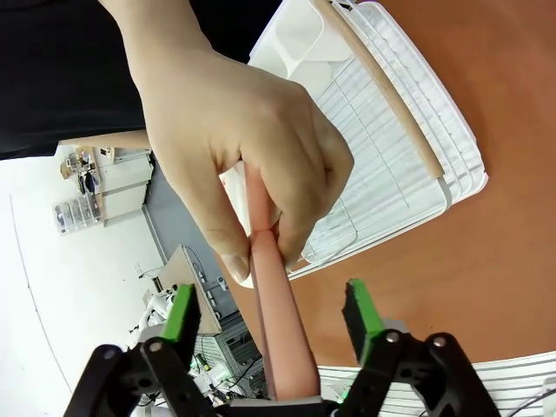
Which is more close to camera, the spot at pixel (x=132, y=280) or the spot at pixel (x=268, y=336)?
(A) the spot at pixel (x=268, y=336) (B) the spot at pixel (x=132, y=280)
(A) the spot at pixel (x=268, y=336)
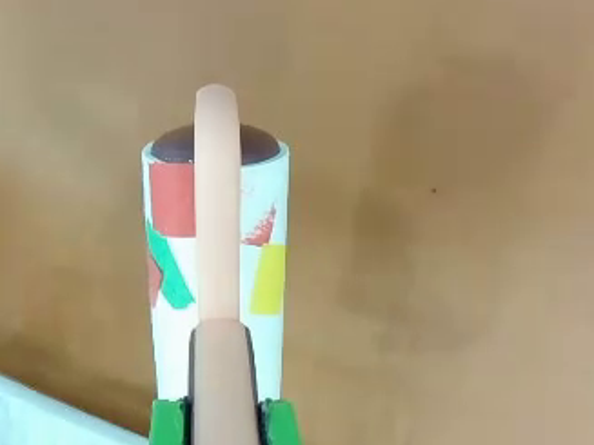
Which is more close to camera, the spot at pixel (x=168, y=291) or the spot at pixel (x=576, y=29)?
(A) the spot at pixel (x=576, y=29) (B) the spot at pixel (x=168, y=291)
(B) the spot at pixel (x=168, y=291)
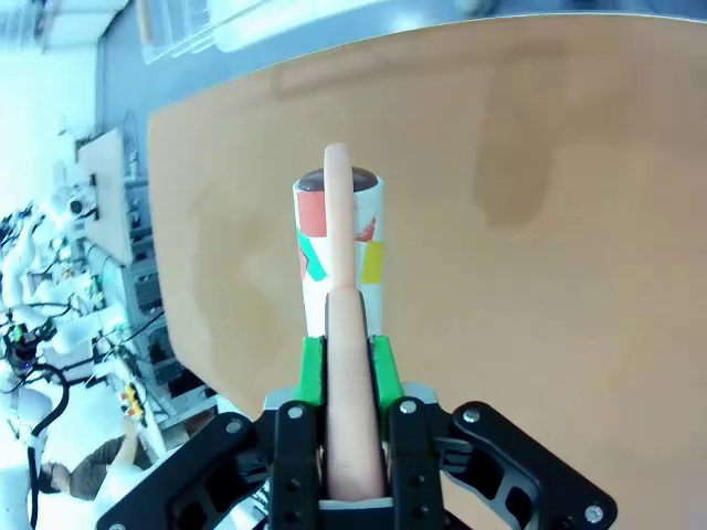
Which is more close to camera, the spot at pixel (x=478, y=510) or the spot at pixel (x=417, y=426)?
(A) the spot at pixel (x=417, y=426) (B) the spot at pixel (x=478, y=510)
(A) the spot at pixel (x=417, y=426)
